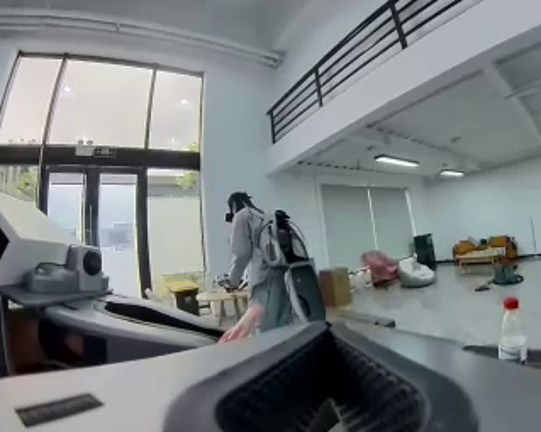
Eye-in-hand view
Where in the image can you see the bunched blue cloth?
The camera can't see the bunched blue cloth from here.
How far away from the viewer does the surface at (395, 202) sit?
~5.84 m.
